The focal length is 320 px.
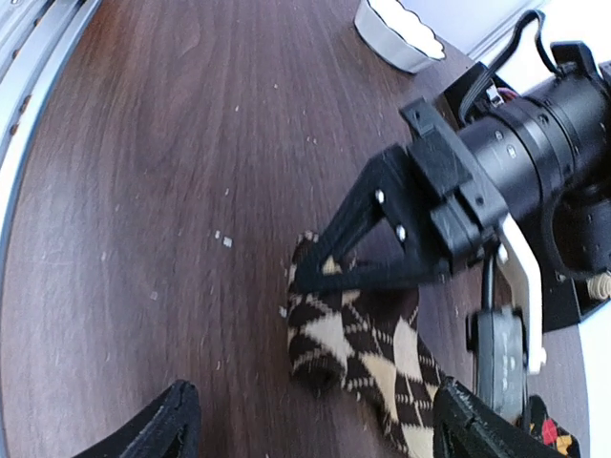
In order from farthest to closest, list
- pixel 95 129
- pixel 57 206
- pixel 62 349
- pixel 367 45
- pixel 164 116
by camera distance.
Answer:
pixel 367 45 > pixel 164 116 > pixel 95 129 > pixel 57 206 > pixel 62 349

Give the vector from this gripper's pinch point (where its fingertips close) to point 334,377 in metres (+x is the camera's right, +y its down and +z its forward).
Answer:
(0.012, 0.032, 0.081)

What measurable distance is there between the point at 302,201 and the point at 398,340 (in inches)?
4.44

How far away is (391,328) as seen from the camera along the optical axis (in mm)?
195

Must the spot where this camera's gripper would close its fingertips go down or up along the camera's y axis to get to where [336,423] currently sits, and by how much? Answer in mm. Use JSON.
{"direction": "down", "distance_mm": 61}

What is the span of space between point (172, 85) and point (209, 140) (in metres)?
0.055

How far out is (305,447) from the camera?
0.499 ft

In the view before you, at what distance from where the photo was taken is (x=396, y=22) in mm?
356

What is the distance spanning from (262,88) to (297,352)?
0.196 metres

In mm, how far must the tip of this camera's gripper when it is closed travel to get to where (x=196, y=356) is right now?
81

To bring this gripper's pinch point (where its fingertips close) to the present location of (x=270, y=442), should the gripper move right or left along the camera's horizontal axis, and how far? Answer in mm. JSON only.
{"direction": "left", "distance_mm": 23}

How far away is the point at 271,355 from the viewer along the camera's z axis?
16.6 centimetres

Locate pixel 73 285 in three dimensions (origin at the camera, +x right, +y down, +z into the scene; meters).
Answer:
(-0.116, 0.029, 0.128)

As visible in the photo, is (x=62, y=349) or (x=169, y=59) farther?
(x=169, y=59)

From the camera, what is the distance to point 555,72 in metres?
0.127

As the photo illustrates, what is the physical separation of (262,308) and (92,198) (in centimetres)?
11.3

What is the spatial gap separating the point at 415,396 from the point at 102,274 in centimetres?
20.7

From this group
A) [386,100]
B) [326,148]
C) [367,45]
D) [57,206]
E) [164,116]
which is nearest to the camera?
[57,206]

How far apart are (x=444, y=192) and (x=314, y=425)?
14.2 centimetres

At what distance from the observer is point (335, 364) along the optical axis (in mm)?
162

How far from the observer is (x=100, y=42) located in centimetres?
18.2

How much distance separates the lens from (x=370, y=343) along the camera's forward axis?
183 millimetres

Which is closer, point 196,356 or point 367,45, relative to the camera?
point 196,356

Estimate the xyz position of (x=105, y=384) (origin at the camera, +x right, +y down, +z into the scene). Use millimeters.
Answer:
(-96, 74, 119)

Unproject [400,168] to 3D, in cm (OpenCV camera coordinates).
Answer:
(4.3, -2.8, 14.8)

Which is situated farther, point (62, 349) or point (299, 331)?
point (299, 331)

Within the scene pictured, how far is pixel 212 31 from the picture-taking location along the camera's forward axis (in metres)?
0.240
